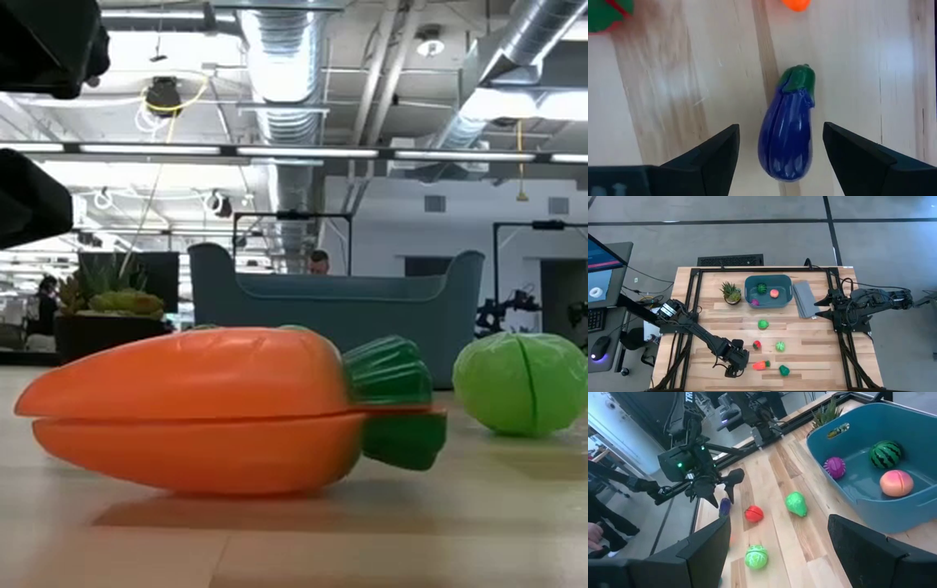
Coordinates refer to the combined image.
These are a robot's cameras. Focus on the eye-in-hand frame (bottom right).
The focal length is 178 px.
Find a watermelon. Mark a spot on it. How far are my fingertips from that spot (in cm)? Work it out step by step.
Where the fingertips would meet: at (780, 521), depth: about 10.9 cm
Watermelon: at (886, 454), depth: about 37.7 cm
Forward = object depth - fingertip depth = 37.7 - 10.9 = 26.8 cm
Right of the fingertips: about 25.4 cm
Down from the fingertips: about -9.9 cm
Total distance = sqrt(forward^2 + right^2 + down^2) = sqrt(26.8^2 + 25.4^2 + (-9.9)^2) = 38.2 cm
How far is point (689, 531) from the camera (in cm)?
59.8
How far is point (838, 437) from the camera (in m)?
0.452
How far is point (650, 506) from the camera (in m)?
3.002
